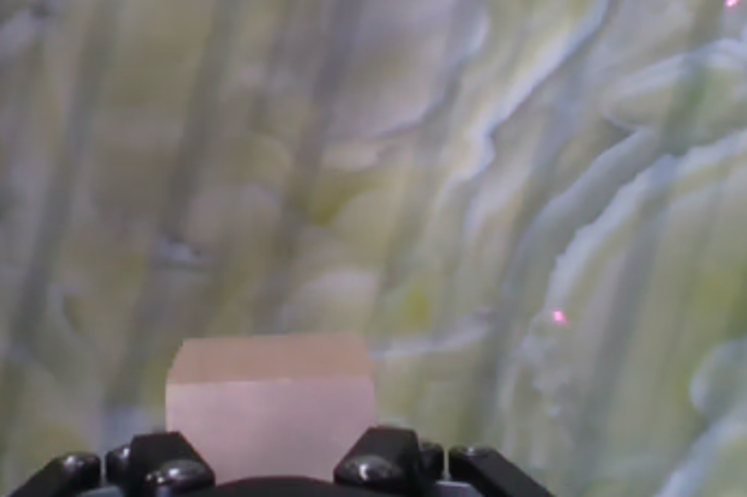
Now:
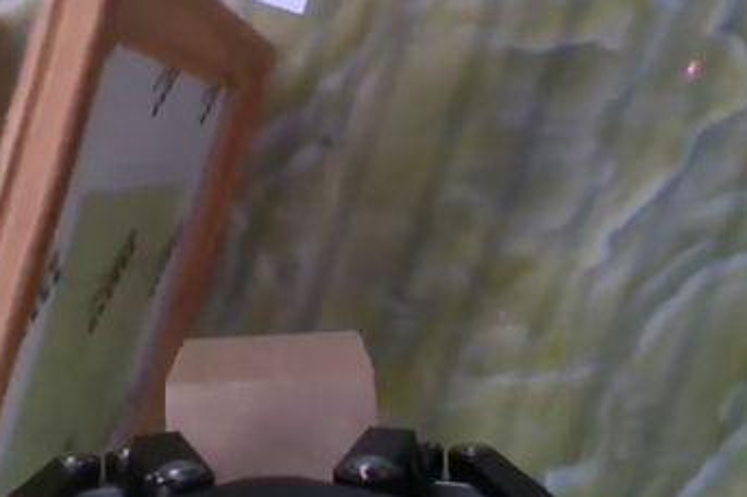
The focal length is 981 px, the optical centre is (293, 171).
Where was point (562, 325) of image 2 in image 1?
[428, 271]
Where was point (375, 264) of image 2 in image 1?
[133, 192]
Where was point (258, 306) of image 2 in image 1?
out of view
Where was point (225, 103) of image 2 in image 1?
out of view
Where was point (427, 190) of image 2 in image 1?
[204, 76]
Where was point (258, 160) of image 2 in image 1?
out of view
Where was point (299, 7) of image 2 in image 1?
out of view
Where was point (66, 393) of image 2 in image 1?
out of view
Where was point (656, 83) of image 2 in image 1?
out of view
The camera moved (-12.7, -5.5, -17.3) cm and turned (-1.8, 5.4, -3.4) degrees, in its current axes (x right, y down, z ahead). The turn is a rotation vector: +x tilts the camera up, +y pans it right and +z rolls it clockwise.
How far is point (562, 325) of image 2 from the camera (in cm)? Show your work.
Same point in image 1: (428, 271)
Lens distortion: small
Without the rotation = (428, 271) rotated by (1.8, -5.4, 3.4) degrees = (329, 244)
Shift in x = 329 − 562 = -233 px
Pixels from centre = 329 − 293 = 36 px
Depth = (focal length × move right − pixels from centre × move ahead) ÷ shift = (981 × (-12.7) − 36 × (-17.3)) ÷ (-233) = (-12458.7 − (-622.8)) ÷ (-233) = -11835.9 ÷ (-233) = 50.8 cm
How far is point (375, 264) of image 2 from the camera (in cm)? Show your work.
Same point in image 1: (133, 192)
Lens distortion: small
Without the rotation = (133, 192) rotated by (1.8, -5.4, 3.4) degrees = (36, 149)
Shift in x = 36 − 375 = -339 px
Pixels from centre = 36 − 293 = -257 px
Depth = (focal length × move right − pixels from centre × move ahead) ÷ shift = (981 × (-12.7) − (-257) × (-17.3)) ÷ (-339) = (-12458.7 − 4446.1) ÷ (-339) = -16904.8 ÷ (-339) = 49.9 cm
